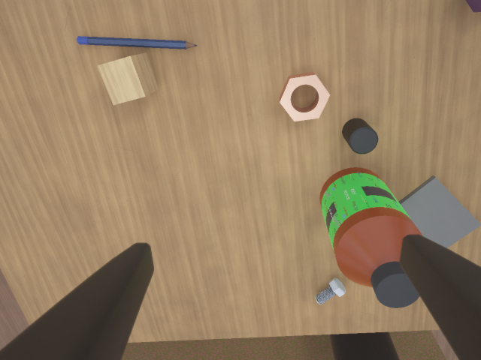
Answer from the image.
Operator: Relative to the gripper's current aim, how far over and up or down is the nut @ (307, 110) in cm? Reply in plain English.
Robot: The offset is 4.5 cm to the right and 1.0 cm up.
Operator: The cylinder @ (360, 136): still ahead of the fingertips after they advance 30 cm in the direction they face?
Robot: Nope
Operator: find the forward offset of the tile @ (438, 213) from the fingertips along the gripper's axis
[cm] Reply in plain English.
Robot: Something like 22.1 cm.
Operator: in gripper frame, up/down to the block @ (128, 78) in cm? Reply in plain English.
Robot: Moving 4.0 cm up aligns it.
